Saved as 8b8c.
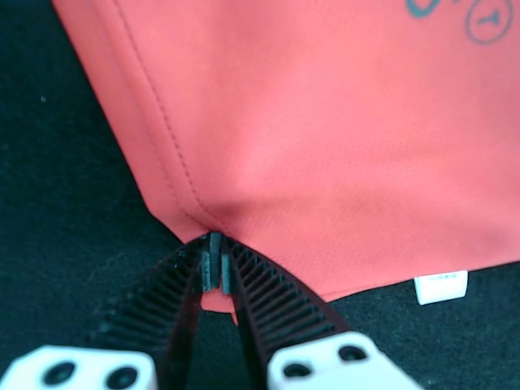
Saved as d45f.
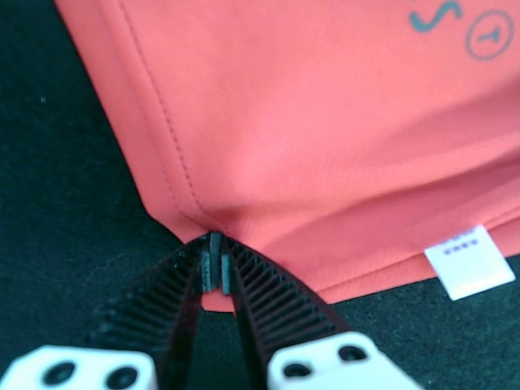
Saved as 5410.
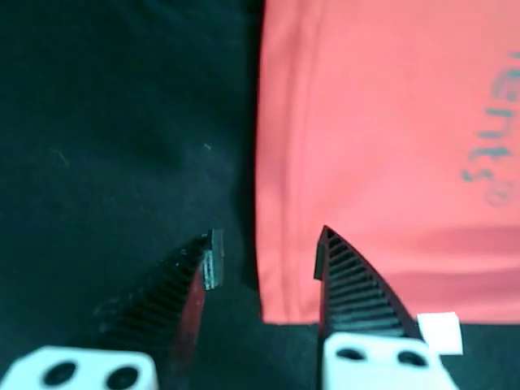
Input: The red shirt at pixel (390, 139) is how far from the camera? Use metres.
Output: 0.172
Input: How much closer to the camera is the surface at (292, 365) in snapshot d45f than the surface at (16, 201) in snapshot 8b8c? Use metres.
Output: 0.068
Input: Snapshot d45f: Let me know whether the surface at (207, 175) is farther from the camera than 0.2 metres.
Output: No
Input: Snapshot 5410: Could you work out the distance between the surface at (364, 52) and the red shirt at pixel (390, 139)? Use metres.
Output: 0.041
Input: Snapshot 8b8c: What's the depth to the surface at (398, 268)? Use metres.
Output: 0.160
